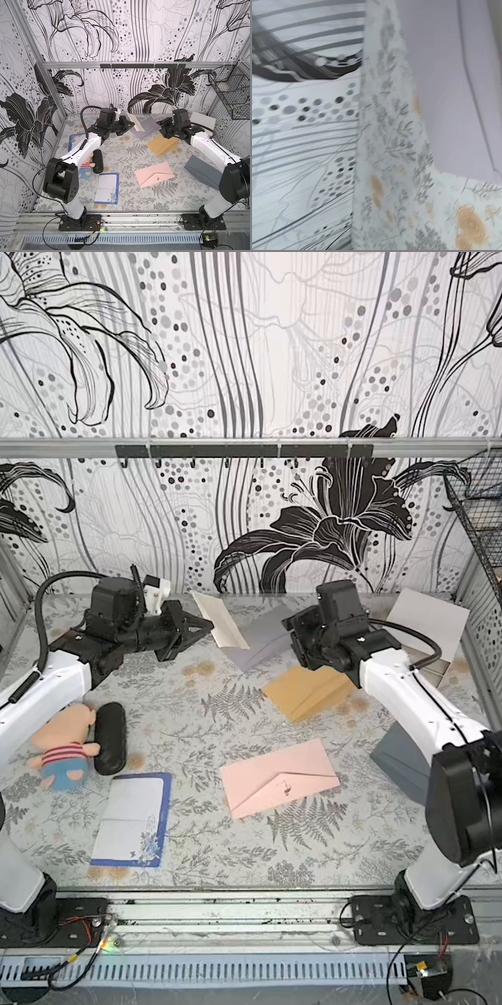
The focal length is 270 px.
the lavender-grey envelope @ (454, 59) depth from viewpoint	9.4 in
farther target (the spot at pixel (470, 248), the spot at pixel (347, 195))	The spot at pixel (347, 195)
sensor-to-spot at pixel (484, 95) distance	8.6 in
depth at the spot at pixel (372, 159)	18.3 in
less depth (the spot at pixel (355, 136) vs the spot at pixel (376, 26))	The spot at pixel (376, 26)
